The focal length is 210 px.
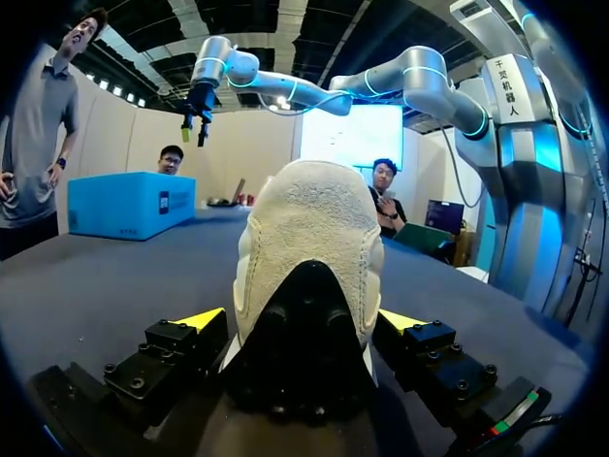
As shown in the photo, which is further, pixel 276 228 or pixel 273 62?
pixel 273 62

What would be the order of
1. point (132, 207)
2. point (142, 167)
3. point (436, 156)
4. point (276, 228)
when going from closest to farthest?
point (276, 228), point (132, 207), point (142, 167), point (436, 156)

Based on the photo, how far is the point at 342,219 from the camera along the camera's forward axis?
7.1 centimetres

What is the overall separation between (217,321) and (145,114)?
280.9 cm

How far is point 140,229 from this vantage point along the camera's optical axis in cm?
31.8

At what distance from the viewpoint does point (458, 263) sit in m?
2.05

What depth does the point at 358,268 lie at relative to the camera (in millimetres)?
70

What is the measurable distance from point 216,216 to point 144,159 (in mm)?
2076

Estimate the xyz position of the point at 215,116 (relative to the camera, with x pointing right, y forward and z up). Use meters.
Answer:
(-1.145, 2.206, 1.460)

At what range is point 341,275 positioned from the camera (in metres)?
0.07

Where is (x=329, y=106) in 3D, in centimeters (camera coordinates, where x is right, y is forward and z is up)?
(9.4, 67.2, 46.1)

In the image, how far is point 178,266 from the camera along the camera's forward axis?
0.25m

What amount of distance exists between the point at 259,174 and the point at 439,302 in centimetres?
235.1

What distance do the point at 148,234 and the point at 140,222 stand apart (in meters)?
0.04

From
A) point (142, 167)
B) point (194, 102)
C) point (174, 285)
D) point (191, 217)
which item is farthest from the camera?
point (142, 167)

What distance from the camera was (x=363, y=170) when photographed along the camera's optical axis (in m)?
2.06

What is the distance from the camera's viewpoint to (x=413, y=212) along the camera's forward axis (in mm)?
2436

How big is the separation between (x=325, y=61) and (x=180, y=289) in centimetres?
567.3

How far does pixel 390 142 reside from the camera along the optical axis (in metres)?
1.64

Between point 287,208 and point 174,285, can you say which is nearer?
point 287,208

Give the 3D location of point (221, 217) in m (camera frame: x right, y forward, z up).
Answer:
(-0.304, 0.710, 0.040)

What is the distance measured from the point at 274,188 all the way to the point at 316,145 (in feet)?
6.94
